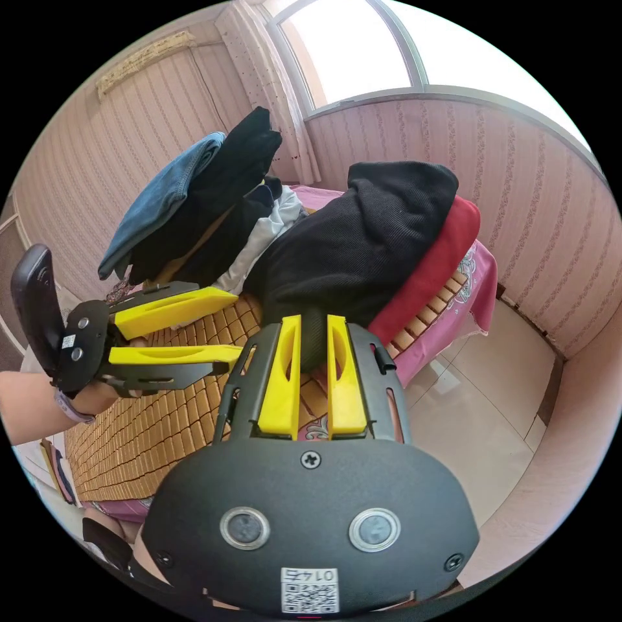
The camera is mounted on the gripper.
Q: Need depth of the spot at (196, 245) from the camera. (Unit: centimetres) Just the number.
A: 28.5
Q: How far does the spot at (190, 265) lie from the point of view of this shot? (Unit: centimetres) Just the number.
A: 30.4
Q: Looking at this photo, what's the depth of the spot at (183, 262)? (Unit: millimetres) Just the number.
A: 295
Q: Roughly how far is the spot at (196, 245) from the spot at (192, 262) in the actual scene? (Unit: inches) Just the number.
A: 1.4
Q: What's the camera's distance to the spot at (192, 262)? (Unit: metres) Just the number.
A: 0.302
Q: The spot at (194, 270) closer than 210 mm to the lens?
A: Nope
